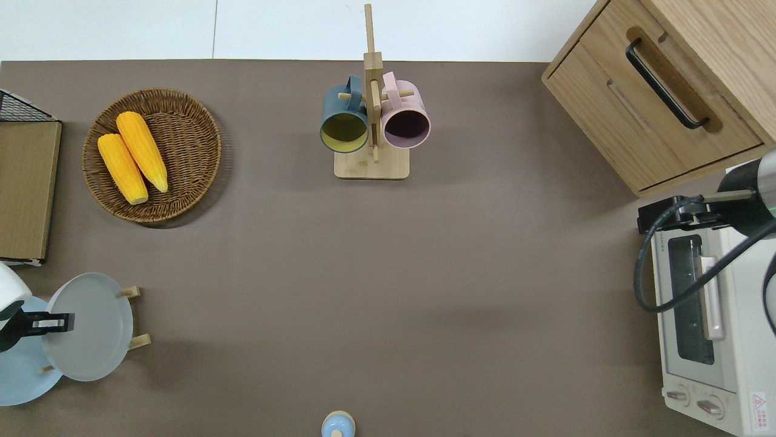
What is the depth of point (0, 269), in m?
0.516
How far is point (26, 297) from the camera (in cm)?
52.0
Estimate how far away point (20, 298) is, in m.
0.514
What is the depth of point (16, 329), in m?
0.558
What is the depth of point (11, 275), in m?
0.519
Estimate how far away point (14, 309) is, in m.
0.517
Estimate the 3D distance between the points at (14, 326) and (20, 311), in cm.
2.3
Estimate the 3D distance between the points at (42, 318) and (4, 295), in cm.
10.9
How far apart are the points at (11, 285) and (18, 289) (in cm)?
0.9
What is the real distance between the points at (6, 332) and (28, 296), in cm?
7.1
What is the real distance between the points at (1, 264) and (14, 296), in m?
0.048
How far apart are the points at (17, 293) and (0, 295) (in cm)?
1.7
